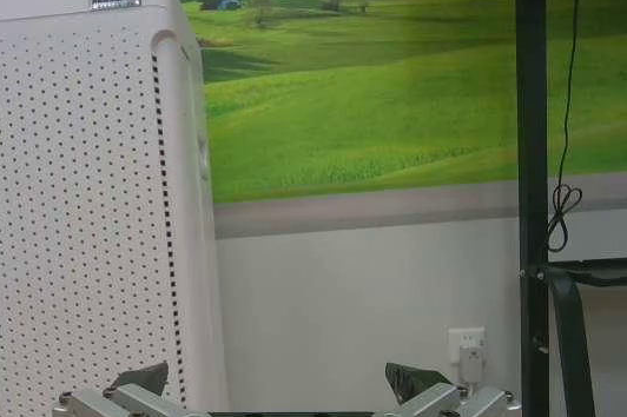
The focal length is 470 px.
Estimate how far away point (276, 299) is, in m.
1.108
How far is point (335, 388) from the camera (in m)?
1.121
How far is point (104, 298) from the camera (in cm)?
64.4
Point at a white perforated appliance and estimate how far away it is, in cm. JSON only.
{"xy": [46, 252], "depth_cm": 64.2}
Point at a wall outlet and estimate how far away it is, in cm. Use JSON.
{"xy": [466, 338], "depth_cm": 108.1}
